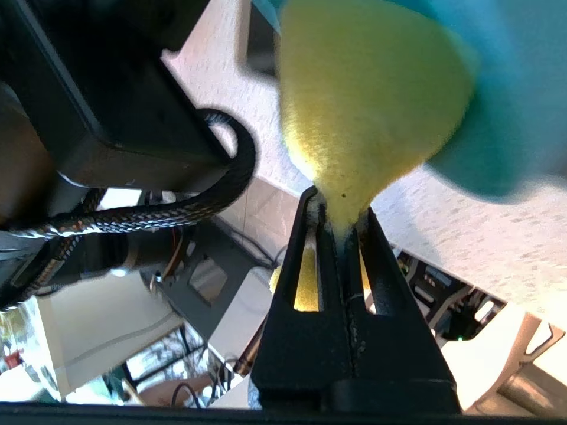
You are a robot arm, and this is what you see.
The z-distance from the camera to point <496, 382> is 0.978 metres.
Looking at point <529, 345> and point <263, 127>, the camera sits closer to point <263, 127>.
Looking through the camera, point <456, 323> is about 1.057 metres away.
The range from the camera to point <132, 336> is 1.629 metres.
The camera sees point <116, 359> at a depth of 1.586 metres.
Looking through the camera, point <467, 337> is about 1.004 metres away.
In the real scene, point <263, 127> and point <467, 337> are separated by 0.909 metres, point to point.
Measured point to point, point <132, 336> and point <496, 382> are 1.374 metres apart.
